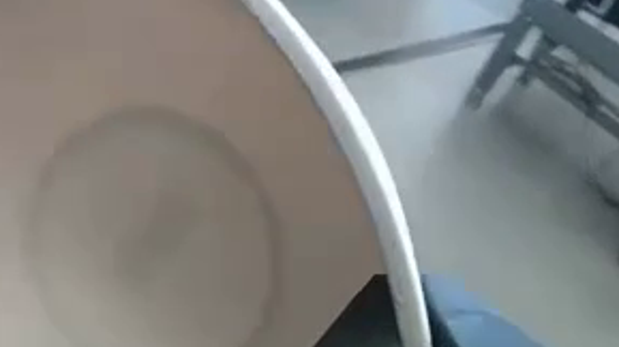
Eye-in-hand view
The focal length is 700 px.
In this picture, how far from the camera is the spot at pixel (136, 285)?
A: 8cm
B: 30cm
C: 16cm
C
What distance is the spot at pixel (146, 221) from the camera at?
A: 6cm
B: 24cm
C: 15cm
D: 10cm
C
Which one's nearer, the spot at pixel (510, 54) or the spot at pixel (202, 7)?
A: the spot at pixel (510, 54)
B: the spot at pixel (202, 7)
B
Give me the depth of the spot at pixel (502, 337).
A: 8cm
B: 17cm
A
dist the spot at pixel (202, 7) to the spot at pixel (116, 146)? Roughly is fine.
4cm
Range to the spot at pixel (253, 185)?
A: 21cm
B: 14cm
B
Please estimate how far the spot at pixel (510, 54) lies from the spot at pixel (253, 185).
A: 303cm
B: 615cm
A
